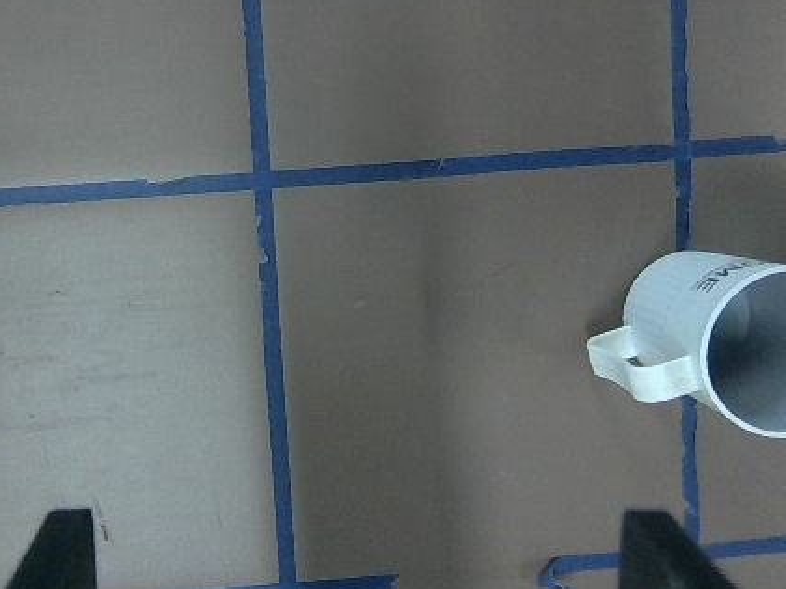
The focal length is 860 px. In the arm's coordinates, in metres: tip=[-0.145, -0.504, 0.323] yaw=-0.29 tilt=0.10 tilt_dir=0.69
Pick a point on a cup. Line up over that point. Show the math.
Cup: pixel (766, 340)
Spot straight below the gripper: (279, 308)
Error right in the image ≈ 0.263 m
Error up in the image ≈ -0.021 m
Image right, in the arm's axes = (cos(yaw), sin(yaw)) = (cos(-0.29), sin(-0.29)) = (0.958, -0.286)
Image up, in the arm's axes = (-sin(yaw), cos(yaw)) = (0.286, 0.958)
Move = error right · image right + error up · image up = 0.263 · (0.958, -0.286) + (-0.021) · (0.286, 0.958) = (0.246, -0.095) m
Target = tip + move = (-0.145, -0.504) + (0.246, -0.095) = (0.101, -0.599) m
Distance to move = √(0.246² + (-0.095)²) = 0.264 m
Lined up to begin with (within 0.02 m)? 0.264 ≥ 0.02, so no
